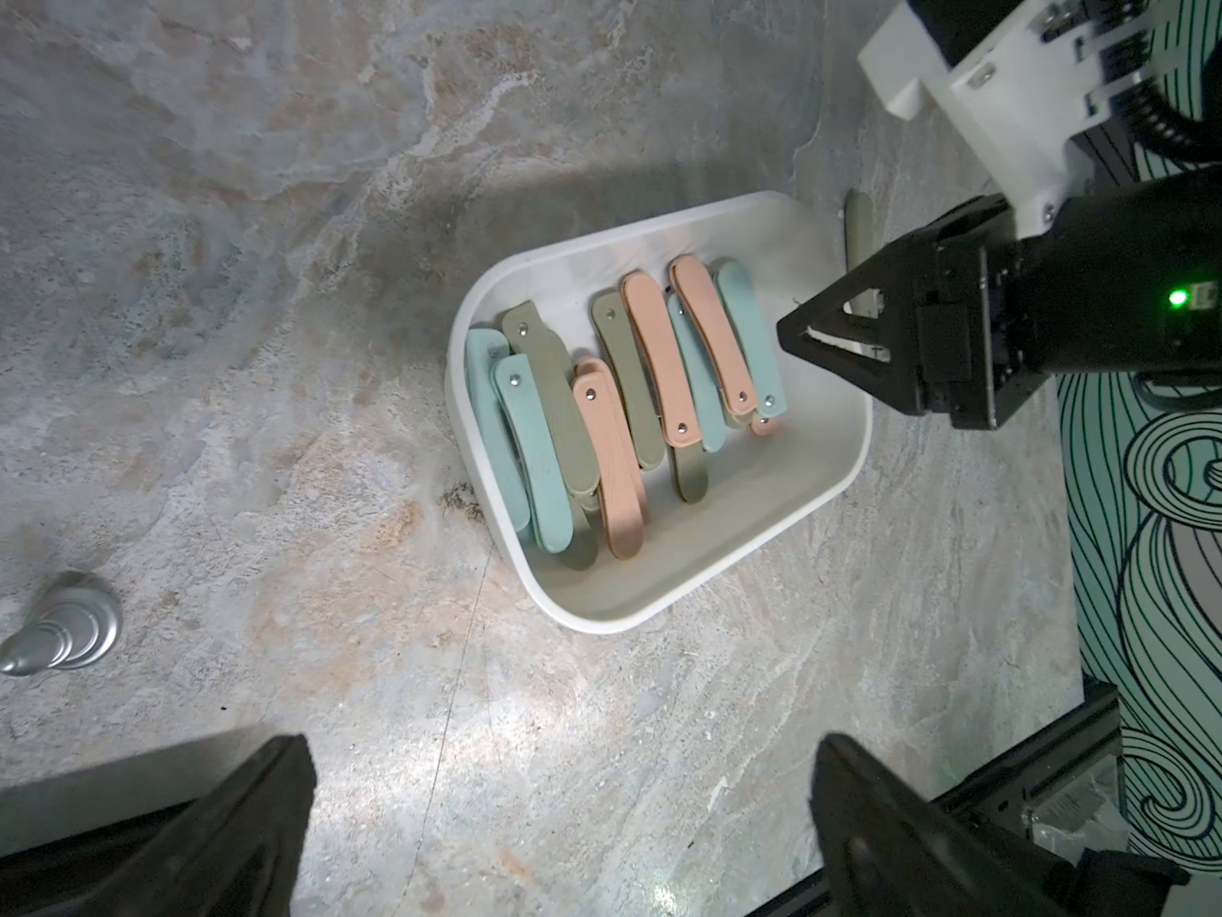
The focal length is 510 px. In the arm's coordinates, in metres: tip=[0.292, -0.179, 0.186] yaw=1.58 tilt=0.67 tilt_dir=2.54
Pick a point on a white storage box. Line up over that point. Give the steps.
White storage box: at (776, 475)
Where the gripper would land: (409, 598)
Error right in the image ≈ 0.223 m
Error up in the image ≈ 0.059 m
Image right, in the arm's axes = (cos(yaw), sin(yaw)) = (cos(1.58), sin(1.58)) = (-0.009, 1.000)
Image up, in the arm's axes = (-sin(yaw), cos(yaw)) = (-1.000, -0.009)
Move = error right × image right + error up × image up = 0.223 × (-0.009, 1.000) + 0.059 × (-1.000, -0.009) = (-0.061, 0.222) m
New position = tip + move = (0.292, -0.179) + (-0.061, 0.222) = (0.231, 0.043) m
Distance to move = √((-0.061)² + 0.222²) = 0.230 m
Lined up before the move (within 0.02 m)? 0.230 ≥ 0.02, so no
